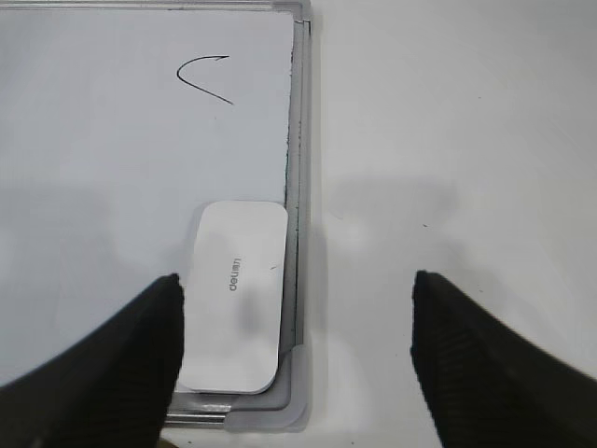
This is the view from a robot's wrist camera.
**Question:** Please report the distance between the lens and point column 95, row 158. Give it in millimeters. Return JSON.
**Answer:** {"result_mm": 405}

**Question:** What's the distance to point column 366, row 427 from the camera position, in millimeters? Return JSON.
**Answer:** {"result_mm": 293}

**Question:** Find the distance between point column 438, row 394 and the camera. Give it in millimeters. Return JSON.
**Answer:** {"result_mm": 101}

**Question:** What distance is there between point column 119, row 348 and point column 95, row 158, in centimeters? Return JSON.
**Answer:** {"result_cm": 36.1}

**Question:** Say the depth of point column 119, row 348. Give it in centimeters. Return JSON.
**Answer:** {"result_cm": 8.3}

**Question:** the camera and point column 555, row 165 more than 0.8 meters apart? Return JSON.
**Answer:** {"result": false}

